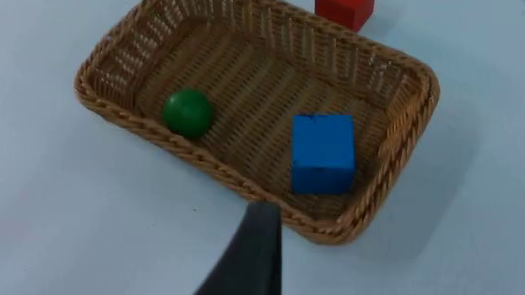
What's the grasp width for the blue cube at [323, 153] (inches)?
2.0 inches
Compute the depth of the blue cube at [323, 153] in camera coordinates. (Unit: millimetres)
457 millimetres
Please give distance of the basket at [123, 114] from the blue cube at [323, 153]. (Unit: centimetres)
17.4 centimetres
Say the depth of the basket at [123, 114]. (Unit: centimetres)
48.8 centimetres
